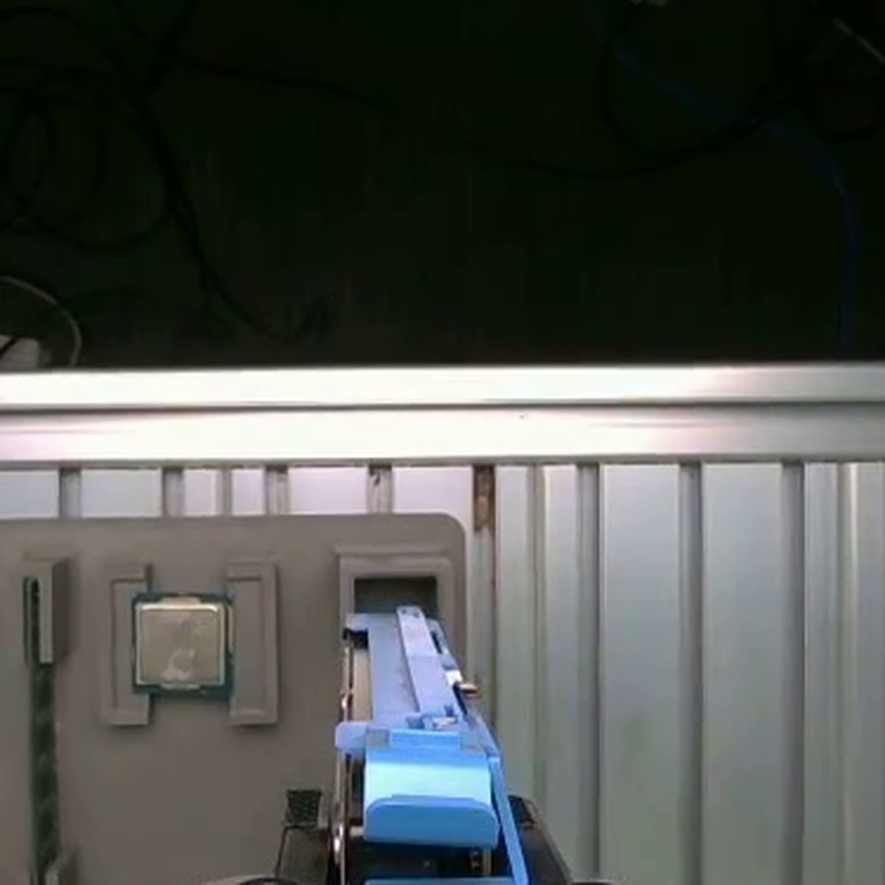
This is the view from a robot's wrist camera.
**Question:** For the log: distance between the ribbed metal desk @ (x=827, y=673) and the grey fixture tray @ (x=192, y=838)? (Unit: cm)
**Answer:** 25.4 cm.

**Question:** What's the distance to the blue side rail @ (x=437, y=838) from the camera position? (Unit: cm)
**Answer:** 12.4 cm.

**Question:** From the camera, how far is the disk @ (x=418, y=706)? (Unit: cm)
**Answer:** 16.2 cm.

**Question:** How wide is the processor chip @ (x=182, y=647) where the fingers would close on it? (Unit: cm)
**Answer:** 3.5 cm.

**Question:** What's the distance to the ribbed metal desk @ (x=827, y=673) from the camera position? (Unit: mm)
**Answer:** 363 mm.

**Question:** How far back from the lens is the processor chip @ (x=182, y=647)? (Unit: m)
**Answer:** 0.340 m.

